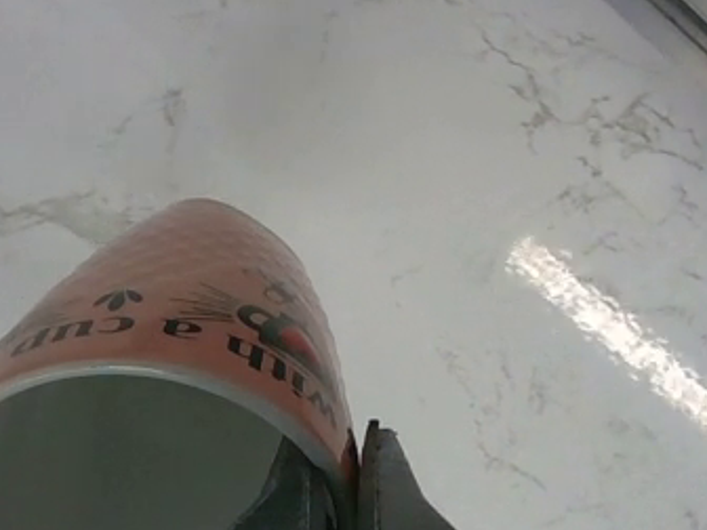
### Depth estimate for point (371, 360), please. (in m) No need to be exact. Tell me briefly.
Point (371, 360) sits about 0.28m away.

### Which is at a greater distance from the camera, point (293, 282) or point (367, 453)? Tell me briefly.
It would be point (293, 282).

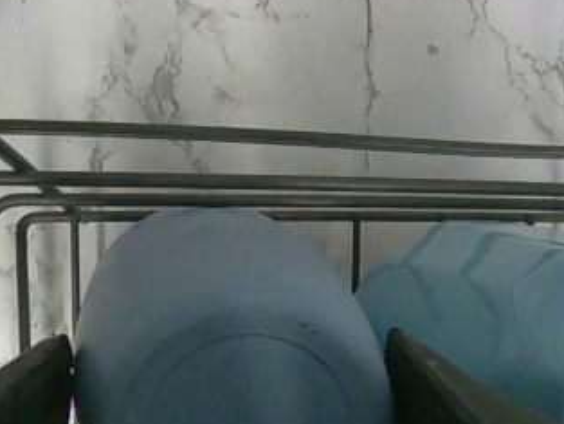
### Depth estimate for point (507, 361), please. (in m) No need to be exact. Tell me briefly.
Point (507, 361) sits about 0.14m away.

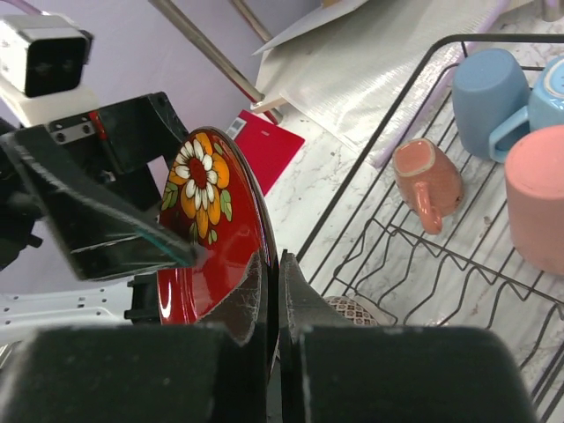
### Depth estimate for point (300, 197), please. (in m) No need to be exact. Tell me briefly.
Point (300, 197) sits about 0.59m away.

